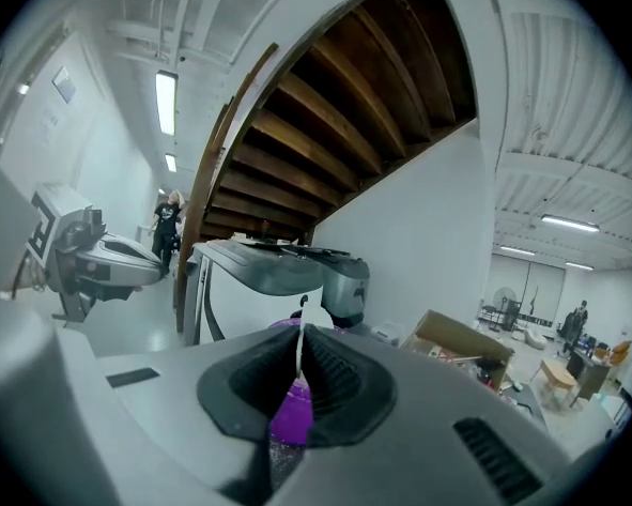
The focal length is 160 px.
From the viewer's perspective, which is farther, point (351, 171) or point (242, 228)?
point (242, 228)

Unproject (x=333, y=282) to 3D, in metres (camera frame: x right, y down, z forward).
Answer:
(0.119, 0.208, 1.110)

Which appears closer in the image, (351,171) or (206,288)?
(206,288)

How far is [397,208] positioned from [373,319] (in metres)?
1.11

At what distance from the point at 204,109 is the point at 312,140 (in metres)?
1.71

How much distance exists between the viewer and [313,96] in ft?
2.40

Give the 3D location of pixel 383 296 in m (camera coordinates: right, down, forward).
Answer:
(0.659, 0.430, 1.505)

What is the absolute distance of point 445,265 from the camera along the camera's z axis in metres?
1.18

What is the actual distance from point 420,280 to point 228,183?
184.1 cm

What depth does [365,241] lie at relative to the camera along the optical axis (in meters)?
1.63

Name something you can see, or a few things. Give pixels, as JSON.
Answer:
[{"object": "mostly hidden thin white scoop", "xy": [304, 321]}]

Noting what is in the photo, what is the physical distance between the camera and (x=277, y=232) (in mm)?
2010

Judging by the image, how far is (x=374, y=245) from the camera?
156.2 centimetres

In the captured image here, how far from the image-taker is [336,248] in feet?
6.04

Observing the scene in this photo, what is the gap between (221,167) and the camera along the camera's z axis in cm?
96.2

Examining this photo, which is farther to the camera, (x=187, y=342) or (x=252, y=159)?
(x=252, y=159)

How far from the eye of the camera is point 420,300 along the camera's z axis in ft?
4.27

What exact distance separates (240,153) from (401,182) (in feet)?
4.62
